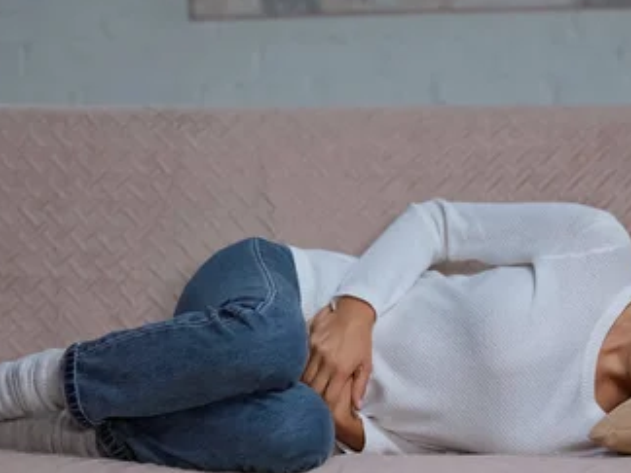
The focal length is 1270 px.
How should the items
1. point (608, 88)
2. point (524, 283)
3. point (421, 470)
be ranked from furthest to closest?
point (608, 88) → point (524, 283) → point (421, 470)

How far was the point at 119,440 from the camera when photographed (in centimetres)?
154

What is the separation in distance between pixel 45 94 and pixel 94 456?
1.11 metres

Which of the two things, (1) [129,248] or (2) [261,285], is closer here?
(2) [261,285]

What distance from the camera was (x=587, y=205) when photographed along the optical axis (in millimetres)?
1925

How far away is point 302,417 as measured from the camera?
1.46 metres

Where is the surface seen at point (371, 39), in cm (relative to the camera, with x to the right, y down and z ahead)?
(11, -38, 247)

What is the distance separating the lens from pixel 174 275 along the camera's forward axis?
1.90m

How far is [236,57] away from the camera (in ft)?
8.15

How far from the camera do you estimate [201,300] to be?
5.47ft

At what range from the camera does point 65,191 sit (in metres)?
1.93

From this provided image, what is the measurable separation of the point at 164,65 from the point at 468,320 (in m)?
1.04

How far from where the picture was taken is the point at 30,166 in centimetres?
195

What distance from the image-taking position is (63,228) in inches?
75.5

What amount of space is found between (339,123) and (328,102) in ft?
1.68

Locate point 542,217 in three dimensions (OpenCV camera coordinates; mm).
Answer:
(325, -28, 1813)

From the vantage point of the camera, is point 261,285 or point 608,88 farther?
point 608,88

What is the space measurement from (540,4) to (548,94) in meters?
0.17

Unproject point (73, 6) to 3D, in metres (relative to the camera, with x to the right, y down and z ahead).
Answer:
(-0.48, -0.45, 2.52)

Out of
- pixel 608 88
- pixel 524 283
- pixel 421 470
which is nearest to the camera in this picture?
pixel 421 470

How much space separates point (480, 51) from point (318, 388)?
1.02m

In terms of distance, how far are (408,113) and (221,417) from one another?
0.71m
